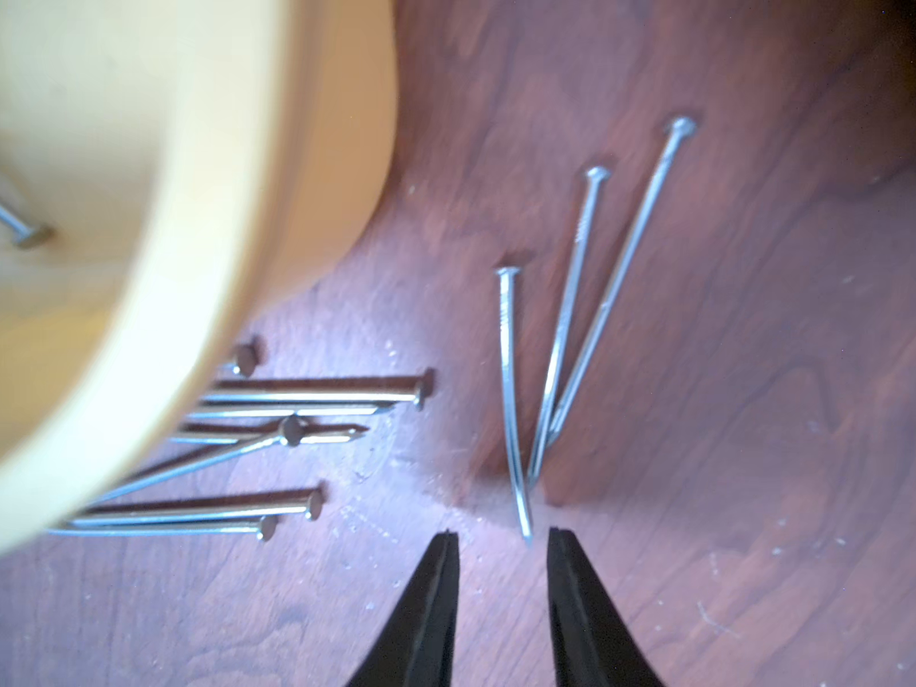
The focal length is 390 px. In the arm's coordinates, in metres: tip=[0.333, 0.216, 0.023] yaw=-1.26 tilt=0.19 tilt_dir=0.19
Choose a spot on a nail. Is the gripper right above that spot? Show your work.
Nail: at (683, 125)
Spot straight below the gripper: (507, 520)
Error right in the picture ≈ 0.036 m
Error up in the picture ≈ 0.092 m
Picture right, in the arm's axes = (cos(yaw), sin(yaw)) = (cos(-1.26), sin(-1.26)) = (0.306, -0.952)
Picture up, in the arm's axes = (-sin(yaw), cos(yaw)) = (0.952, 0.306)
Move = error right * picture right + error up * picture up = 0.036 * (0.306, -0.952) + 0.092 * (0.952, 0.306) = (0.099, -0.006) m
Goal = tip + move = (0.333, 0.216) + (0.099, -0.006) = (0.432, 0.210) m
Length of the move = sqrt(0.099^2 + (-0.006)^2) = 0.099 m
Lined up (within 0.02 m)? 0.099 >= 0.02, so no
